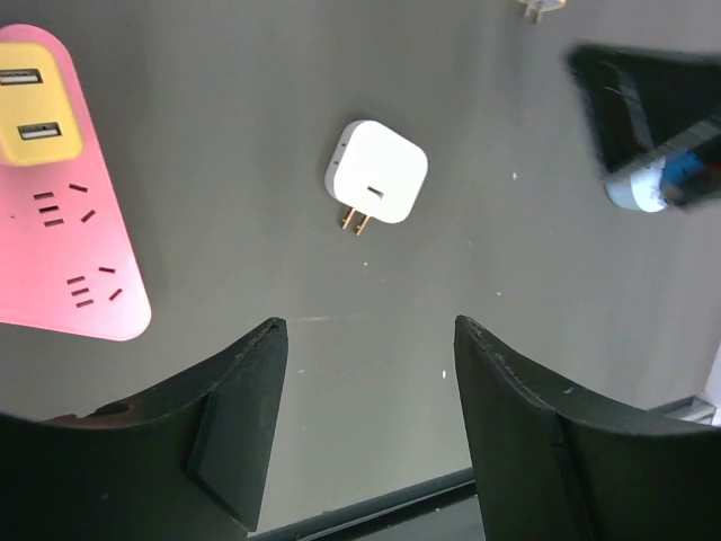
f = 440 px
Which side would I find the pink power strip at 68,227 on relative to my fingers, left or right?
left
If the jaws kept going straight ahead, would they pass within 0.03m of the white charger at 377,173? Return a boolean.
false
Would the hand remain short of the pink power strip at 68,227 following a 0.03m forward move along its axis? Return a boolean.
true
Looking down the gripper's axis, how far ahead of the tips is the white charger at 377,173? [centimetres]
approx. 15.9cm
